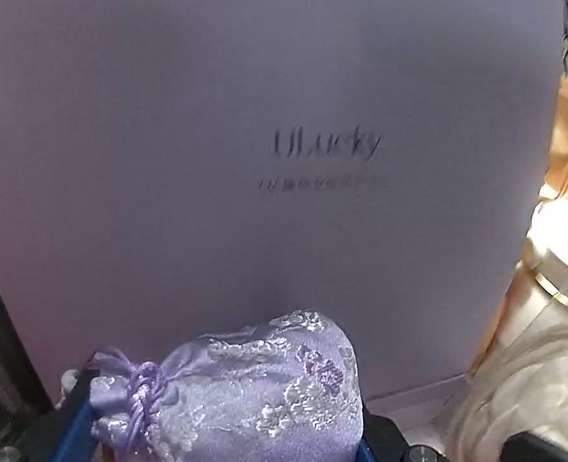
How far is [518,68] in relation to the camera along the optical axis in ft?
0.391

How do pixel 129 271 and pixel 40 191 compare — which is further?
pixel 129 271

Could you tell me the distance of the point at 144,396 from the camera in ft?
0.275

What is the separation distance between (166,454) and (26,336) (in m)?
0.079

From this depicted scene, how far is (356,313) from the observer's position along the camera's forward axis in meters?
0.153

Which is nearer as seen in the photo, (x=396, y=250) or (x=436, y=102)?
(x=436, y=102)

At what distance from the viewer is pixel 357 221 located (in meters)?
0.131

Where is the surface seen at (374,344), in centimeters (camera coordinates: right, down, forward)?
(4.1, 4.8, 16.6)

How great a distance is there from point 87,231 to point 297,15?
0.085 meters

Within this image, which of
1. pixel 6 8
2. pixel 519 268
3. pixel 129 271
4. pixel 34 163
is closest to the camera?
pixel 6 8

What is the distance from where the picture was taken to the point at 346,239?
0.133 m

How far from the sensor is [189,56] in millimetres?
92

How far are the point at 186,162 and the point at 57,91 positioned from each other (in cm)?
4.0

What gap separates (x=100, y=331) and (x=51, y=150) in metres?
0.067

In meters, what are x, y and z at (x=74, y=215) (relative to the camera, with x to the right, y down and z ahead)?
(-0.060, -0.005, 0.102)

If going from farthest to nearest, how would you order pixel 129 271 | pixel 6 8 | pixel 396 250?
1. pixel 396 250
2. pixel 129 271
3. pixel 6 8

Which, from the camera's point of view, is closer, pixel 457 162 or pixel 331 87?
pixel 331 87

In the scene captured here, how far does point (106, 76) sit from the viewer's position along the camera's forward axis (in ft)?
0.287

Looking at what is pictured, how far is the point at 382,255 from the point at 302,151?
2.03 inches

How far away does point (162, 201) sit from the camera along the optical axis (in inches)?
4.27

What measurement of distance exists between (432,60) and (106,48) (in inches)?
3.68

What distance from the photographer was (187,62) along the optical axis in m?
0.092

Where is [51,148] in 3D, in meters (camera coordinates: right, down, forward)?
(-0.061, -0.024, 0.091)
